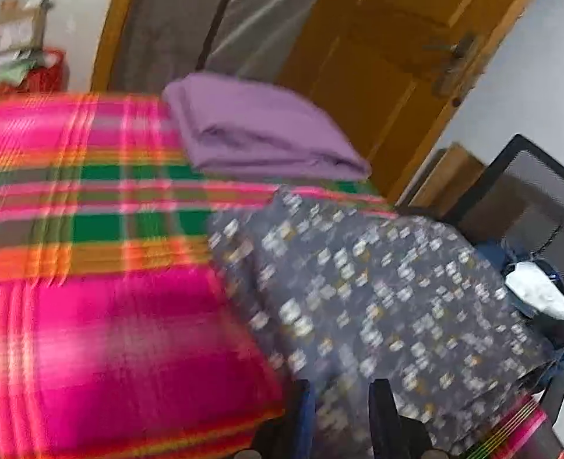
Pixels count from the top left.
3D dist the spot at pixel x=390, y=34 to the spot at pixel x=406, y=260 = 94.0cm.
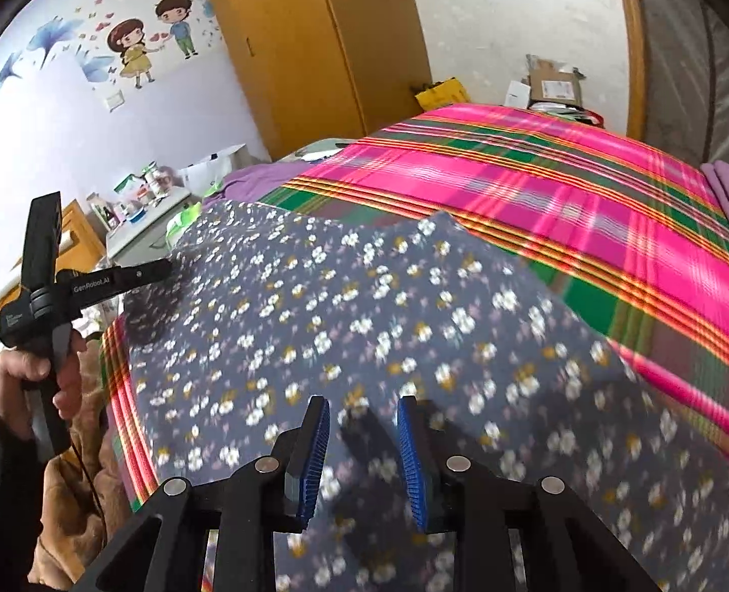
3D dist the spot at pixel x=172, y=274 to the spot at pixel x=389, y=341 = 24.3cm.
